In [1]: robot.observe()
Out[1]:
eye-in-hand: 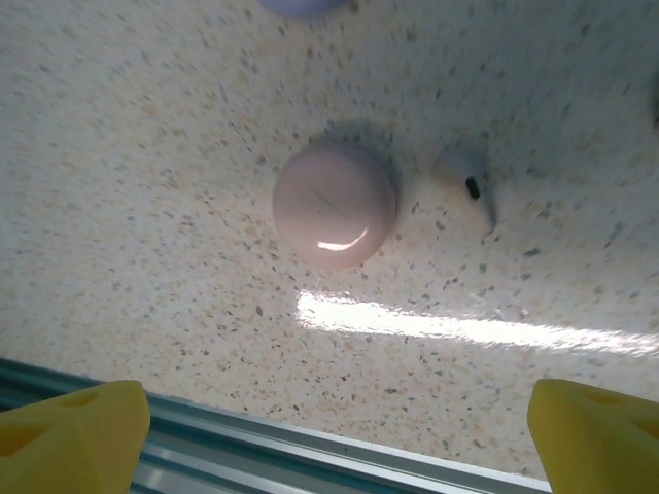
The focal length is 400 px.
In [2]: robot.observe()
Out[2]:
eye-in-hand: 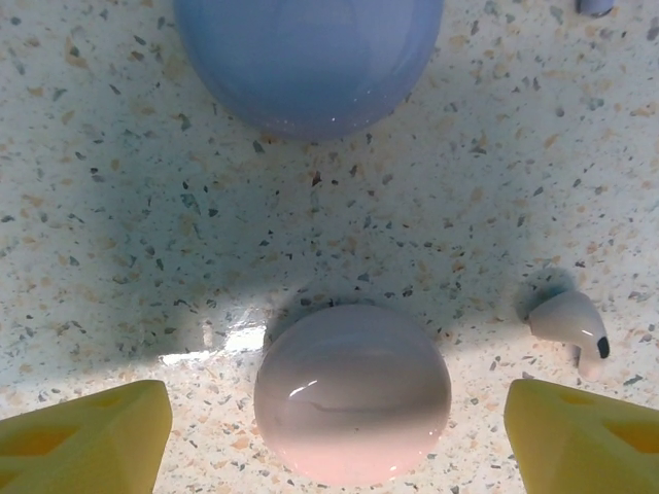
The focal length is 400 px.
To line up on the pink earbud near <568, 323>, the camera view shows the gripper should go up.
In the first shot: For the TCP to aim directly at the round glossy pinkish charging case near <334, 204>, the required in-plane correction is 0 cm left and 2 cm up.
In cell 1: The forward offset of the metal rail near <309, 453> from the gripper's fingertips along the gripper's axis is 7 cm.
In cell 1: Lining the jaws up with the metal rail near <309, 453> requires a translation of 1 cm left and 11 cm down.
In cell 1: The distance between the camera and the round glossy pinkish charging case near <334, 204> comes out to 15 cm.
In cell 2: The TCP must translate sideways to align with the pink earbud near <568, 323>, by 6 cm right.
